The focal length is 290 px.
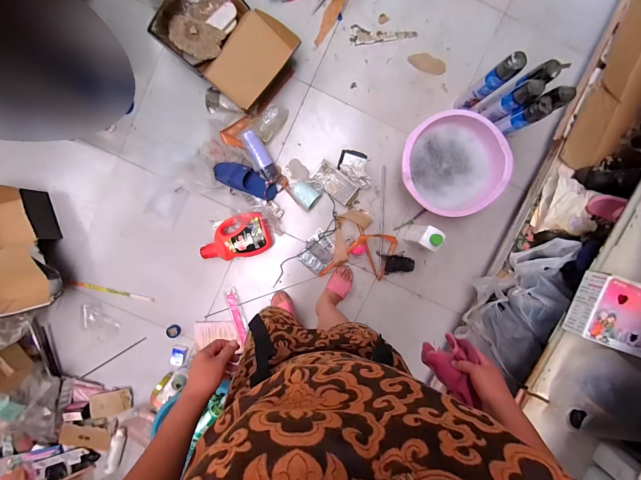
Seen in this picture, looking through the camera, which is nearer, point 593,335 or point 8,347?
point 593,335

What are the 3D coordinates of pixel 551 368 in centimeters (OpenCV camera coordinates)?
(66.6, 37.0, 82.5)

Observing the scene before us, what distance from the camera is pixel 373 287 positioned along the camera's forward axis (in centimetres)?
122.5

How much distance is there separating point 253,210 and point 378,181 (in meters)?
0.52

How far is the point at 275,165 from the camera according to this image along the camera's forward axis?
3.819 feet

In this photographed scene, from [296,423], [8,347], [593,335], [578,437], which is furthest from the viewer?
[8,347]

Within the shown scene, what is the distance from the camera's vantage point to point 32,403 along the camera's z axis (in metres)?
1.05

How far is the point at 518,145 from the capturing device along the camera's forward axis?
1.19 metres

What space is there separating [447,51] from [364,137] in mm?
453

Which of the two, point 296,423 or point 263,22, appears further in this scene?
point 263,22

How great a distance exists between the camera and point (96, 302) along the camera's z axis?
1209mm

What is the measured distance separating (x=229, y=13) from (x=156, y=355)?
137.1 centimetres

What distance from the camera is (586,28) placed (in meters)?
1.13

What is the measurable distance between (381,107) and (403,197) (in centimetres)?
36.8

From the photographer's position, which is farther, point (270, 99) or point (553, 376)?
point (270, 99)

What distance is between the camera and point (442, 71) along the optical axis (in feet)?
3.72

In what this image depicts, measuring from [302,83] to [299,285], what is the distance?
0.83 meters

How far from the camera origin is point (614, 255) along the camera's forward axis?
78.9cm

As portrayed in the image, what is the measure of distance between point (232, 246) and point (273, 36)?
2.631 feet

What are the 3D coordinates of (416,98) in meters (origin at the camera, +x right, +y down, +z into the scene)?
(0.385, -0.570, 1.150)

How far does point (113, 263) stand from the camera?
1221mm

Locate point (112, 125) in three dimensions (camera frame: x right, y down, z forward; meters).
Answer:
(-0.847, -0.465, 1.164)

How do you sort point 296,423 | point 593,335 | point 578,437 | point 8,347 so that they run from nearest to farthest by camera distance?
point 296,423
point 593,335
point 578,437
point 8,347
